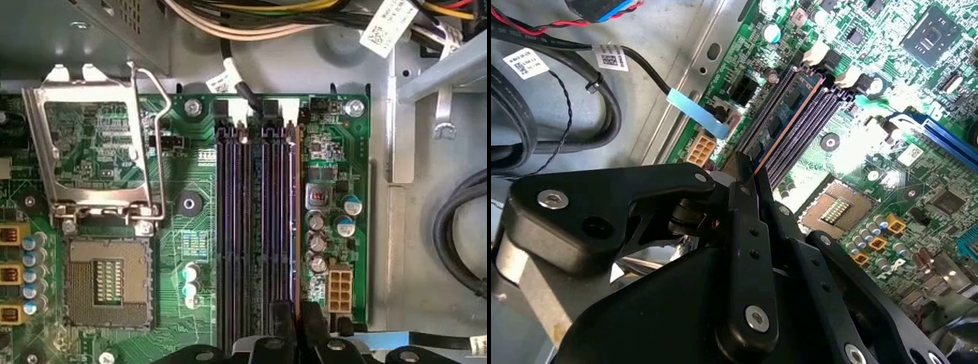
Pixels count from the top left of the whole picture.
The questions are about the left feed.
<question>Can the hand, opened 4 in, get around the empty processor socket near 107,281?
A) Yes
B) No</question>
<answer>A)</answer>
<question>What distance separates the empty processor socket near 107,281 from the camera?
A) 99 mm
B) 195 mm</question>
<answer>B)</answer>
